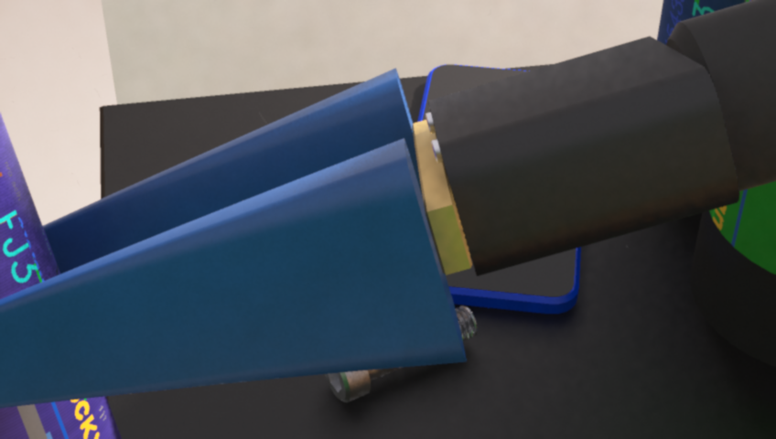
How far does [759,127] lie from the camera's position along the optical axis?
28.0 centimetres

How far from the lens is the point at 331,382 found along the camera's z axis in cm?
45.4

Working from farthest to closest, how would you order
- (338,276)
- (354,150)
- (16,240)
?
(354,150)
(16,240)
(338,276)

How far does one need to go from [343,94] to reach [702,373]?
19.0cm

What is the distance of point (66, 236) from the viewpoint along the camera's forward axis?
34.1cm

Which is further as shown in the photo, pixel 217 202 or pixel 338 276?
pixel 217 202

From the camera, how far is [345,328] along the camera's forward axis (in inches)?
9.81

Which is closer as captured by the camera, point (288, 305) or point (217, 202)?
point (288, 305)

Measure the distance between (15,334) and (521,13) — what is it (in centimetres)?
67.6

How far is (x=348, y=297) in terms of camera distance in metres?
0.247

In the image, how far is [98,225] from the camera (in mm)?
341

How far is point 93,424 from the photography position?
12.13 inches

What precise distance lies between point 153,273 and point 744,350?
279mm

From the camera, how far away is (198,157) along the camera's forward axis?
34.4 cm

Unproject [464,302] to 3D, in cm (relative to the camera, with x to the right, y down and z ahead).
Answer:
(2.8, 3.0, 48.7)

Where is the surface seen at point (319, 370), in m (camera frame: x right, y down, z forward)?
(-0.013, 0.029, 0.255)

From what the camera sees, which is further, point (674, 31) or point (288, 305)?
point (674, 31)

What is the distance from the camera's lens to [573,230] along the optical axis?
27.0 centimetres

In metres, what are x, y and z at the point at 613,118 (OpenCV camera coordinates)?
(0.045, -0.020, 0.265)

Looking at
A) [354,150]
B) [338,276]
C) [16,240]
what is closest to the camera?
[338,276]

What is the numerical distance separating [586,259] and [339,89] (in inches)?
5.87

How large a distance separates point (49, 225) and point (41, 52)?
70.29 inches

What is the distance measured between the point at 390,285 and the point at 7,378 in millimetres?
83
